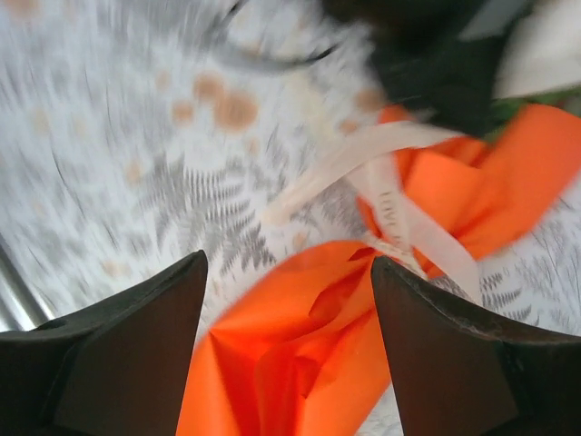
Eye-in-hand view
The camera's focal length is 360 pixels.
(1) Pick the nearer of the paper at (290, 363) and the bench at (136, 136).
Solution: the paper
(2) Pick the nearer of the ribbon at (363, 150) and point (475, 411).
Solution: point (475, 411)
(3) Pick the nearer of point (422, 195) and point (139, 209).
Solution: point (422, 195)
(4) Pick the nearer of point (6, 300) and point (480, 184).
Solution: point (480, 184)
